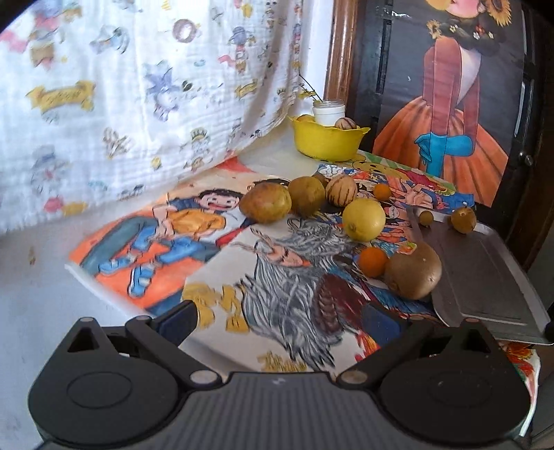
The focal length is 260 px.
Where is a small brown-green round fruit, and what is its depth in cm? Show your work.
Position in the image: (306, 191)
Edges: (304, 176), (311, 215)
Size in pixels = √((311 - 304)² + (215 - 176)²) = 40 px
True size ≈ 5.5 cm
Depth = focal length × true size / size in pixels = 260 × 5.5 / 40 = 35.8 cm
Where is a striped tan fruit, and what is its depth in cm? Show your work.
Position in the image: (341, 189)
Edges: (328, 202), (353, 179)
Size in pixels = √((353 - 328)² + (202 - 179)²) = 34 px
True size ≈ 5.4 cm
Depth = focal length × true size / size in pixels = 260 × 5.4 / 34 = 41.3 cm
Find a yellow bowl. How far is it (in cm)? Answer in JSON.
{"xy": [331, 144], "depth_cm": 57.9}
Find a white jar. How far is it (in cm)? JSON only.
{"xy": [328, 111], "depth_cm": 55.9}
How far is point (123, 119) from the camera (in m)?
0.209
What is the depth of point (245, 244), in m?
0.277
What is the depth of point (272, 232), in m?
0.307
